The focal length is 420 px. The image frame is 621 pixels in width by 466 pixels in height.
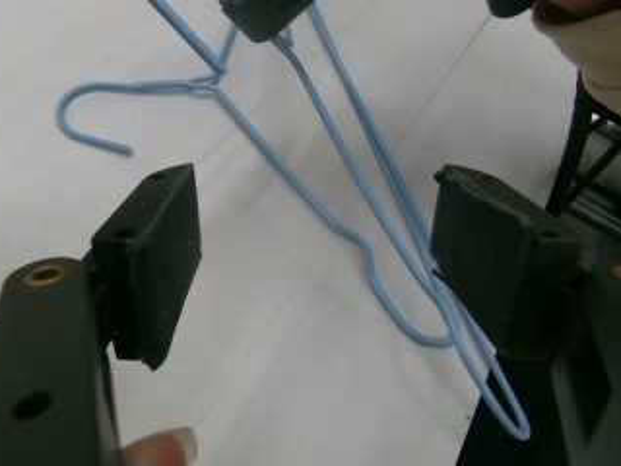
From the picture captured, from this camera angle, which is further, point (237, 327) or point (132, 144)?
point (132, 144)

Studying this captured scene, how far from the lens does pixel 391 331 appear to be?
0.225 m

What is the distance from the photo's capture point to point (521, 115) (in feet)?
1.118

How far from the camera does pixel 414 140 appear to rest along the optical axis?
302 mm

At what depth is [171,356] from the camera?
0.636ft

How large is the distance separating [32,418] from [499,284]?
0.084 meters

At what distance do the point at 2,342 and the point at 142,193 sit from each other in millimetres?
44

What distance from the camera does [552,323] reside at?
0.278 ft

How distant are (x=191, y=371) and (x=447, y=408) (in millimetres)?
126

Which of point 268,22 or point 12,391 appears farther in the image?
point 268,22

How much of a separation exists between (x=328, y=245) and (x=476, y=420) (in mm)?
116

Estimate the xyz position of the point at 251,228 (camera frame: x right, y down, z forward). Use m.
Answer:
(-0.034, -0.003, 0.238)

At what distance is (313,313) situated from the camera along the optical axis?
0.724 ft

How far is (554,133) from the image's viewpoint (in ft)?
1.110

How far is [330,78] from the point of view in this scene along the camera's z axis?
0.317 metres

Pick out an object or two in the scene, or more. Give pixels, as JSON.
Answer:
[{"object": "hanger wires", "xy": [334, 228]}]

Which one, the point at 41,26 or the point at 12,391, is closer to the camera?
the point at 12,391

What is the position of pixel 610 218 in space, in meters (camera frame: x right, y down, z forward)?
(0.854, -0.042, 1.239)
